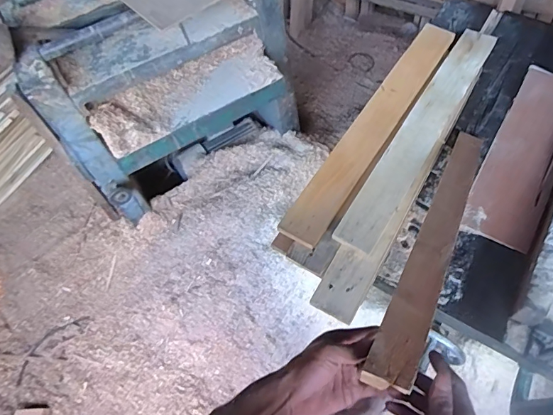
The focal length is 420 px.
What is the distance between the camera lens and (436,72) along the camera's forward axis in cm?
87.3

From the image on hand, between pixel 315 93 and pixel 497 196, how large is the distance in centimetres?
120.5

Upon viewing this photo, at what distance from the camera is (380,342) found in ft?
1.41

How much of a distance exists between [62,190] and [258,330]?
1173mm

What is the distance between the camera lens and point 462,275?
71.0 centimetres

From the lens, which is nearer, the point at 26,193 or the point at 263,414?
the point at 263,414

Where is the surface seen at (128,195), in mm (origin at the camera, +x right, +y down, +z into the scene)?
(-452, -39, 1370)

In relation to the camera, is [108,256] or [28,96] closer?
[28,96]

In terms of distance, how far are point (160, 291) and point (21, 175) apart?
3.551 ft

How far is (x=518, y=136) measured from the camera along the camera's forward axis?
2.739 ft

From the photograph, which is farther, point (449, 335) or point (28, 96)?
point (449, 335)

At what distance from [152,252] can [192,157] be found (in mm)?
382

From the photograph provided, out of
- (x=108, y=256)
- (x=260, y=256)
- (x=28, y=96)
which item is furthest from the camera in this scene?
(x=108, y=256)

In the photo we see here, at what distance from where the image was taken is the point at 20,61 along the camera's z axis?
3.455 feet

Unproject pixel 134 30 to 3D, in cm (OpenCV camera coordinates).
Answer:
(-37.1, -47.0, 116.4)

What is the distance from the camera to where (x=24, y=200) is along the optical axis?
202.9 centimetres

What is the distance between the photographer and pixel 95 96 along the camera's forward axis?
3.648 feet

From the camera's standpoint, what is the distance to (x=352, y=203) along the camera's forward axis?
74.6 cm

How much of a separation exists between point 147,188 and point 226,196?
41.8cm

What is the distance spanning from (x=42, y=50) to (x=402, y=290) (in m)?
0.99

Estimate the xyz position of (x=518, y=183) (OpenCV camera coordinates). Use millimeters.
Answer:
(471, -46, 780)

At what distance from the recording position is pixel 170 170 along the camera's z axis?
1.77 metres

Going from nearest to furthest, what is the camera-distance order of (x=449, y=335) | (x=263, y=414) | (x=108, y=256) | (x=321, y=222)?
(x=263, y=414) < (x=321, y=222) < (x=449, y=335) < (x=108, y=256)
